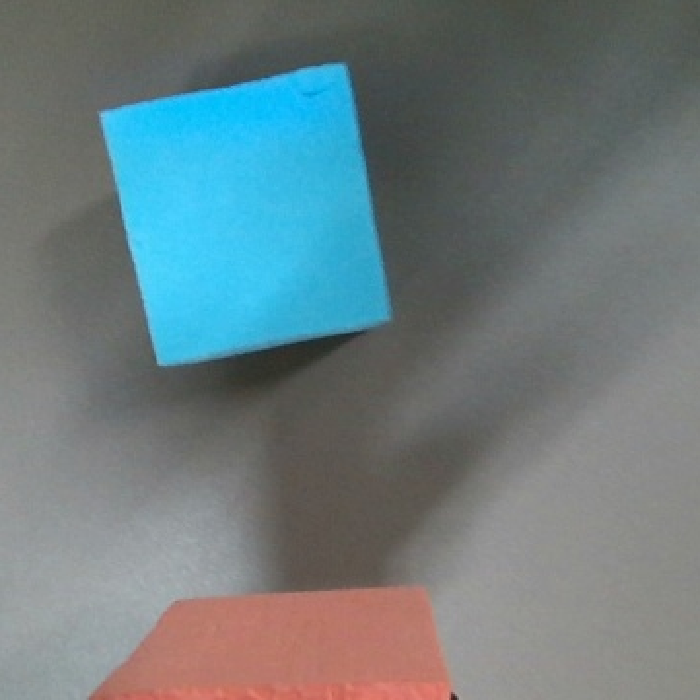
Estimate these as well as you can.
Would you say the light-blue cube is wider than 14 centimetres?
=> Nope.
